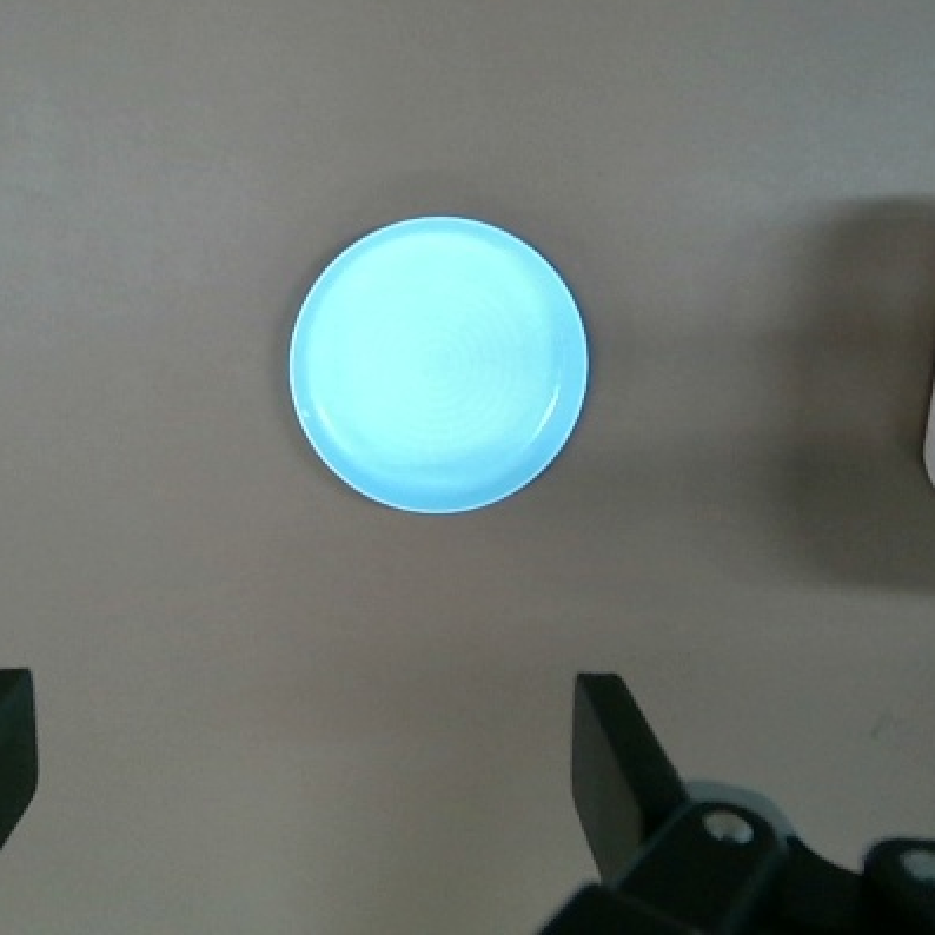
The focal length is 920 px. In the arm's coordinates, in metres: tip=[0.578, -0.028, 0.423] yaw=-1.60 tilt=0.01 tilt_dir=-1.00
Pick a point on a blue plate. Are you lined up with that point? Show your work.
Blue plate: at (436, 363)
Going straight down, the gripper lands at: (341, 421)
Gap right in the picture ≈ 0.061 m
Gap up in the picture ≈ 0.036 m
Picture right, in the arm's axes = (cos(yaw), sin(yaw)) = (cos(-1.60), sin(-1.60)) = (-0.029, -1.000)
Picture up, in the arm's axes = (-sin(yaw), cos(yaw)) = (1.000, -0.029)
Move = gap right × picture right + gap up × picture up = 0.061 × (-0.029, -1.000) + 0.036 × (1.000, -0.029) = (0.034, -0.062) m
New position = tip + move = (0.578, -0.028) + (0.034, -0.062) = (0.612, -0.090) m
Distance to move = √(0.034² + (-0.062)²) = 0.071 m
Lined up (within 0.02 m)? 0.071 ≥ 0.02, so no
